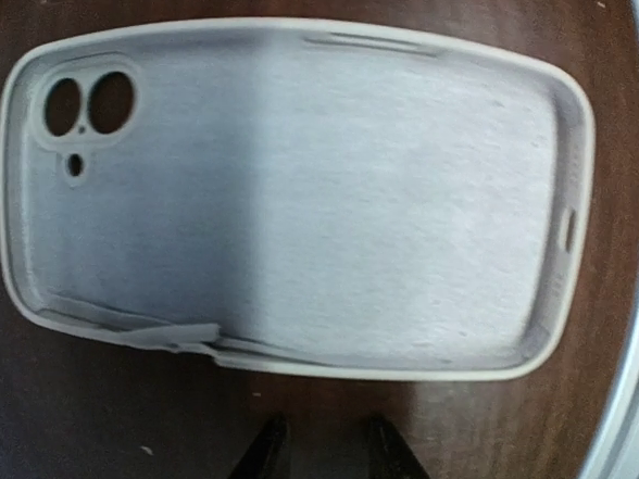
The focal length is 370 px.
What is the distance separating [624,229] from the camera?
81 millimetres

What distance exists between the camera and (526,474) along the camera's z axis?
94 mm

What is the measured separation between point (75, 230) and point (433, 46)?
101mm

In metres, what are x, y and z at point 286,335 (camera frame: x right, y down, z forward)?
(-0.008, 0.023, 0.087)

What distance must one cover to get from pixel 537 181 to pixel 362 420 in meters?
0.078

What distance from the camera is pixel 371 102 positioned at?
0.250 feet

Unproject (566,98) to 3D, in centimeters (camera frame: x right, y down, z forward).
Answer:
(6.4, -3.7, 7.6)

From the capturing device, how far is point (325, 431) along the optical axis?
0.301 feet

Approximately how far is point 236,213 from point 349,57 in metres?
0.044

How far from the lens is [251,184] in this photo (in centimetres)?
8.0

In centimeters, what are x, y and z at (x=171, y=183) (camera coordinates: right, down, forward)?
(-3.5, -1.3, 8.1)

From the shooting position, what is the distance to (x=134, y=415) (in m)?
0.093

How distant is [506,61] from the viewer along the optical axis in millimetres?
74

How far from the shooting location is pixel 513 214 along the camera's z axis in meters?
0.080

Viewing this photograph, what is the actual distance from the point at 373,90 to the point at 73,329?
4.07 inches

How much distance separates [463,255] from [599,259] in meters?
0.045

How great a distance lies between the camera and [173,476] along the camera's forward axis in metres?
0.097

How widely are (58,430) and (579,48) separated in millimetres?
208
